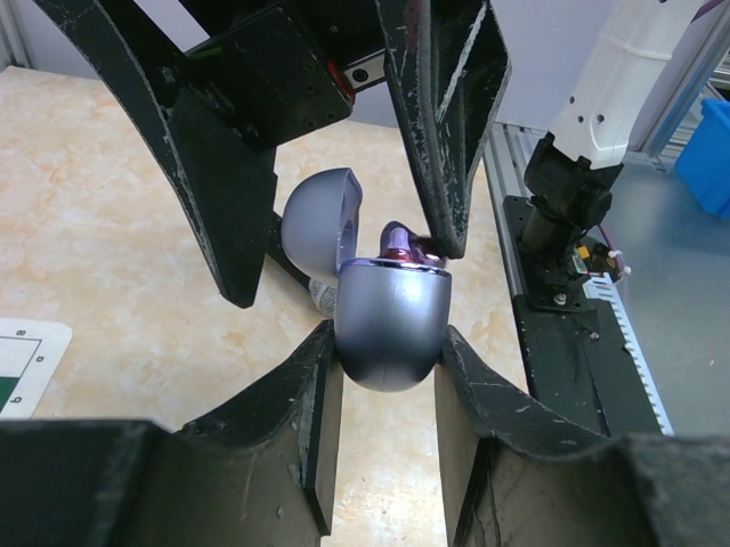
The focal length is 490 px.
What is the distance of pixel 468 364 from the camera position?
0.106 meters

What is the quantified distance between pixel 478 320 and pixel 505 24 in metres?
0.465

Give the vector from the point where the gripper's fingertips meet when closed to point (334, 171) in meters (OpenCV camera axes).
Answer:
(-0.014, -0.044, -0.028)

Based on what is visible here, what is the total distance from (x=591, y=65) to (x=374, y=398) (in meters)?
0.358

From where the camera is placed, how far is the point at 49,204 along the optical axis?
1.790 ft

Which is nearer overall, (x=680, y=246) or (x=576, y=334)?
(x=576, y=334)

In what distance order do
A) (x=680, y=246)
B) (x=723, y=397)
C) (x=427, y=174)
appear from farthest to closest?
(x=680, y=246), (x=723, y=397), (x=427, y=174)

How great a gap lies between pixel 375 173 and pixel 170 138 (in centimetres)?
52.9

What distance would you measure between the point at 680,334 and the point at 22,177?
0.762 meters

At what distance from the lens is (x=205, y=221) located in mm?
158

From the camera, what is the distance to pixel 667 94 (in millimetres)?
756

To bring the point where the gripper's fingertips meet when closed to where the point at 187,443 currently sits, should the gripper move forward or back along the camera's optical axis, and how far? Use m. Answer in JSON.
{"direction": "back", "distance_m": 0.109}

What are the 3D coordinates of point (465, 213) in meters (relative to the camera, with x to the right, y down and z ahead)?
(0.028, -0.017, 0.137)

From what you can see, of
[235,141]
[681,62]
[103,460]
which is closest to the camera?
[103,460]

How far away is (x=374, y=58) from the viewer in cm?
18.1

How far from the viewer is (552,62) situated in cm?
73.9

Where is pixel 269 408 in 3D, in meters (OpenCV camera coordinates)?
(-0.016, 0.023, 0.083)

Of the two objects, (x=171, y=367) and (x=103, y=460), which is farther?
(x=171, y=367)

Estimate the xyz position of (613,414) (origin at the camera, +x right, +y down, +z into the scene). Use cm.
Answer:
(22.9, 13.0, 44.3)

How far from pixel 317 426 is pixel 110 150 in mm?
647

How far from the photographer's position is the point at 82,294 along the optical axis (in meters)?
0.468

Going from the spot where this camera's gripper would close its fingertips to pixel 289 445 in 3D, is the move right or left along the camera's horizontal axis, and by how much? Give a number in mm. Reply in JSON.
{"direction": "left", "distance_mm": 17}

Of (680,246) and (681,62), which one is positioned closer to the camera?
(680,246)

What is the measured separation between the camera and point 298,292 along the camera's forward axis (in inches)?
19.87

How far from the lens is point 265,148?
19.8cm

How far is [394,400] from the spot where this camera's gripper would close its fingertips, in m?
0.299

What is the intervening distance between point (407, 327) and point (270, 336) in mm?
372
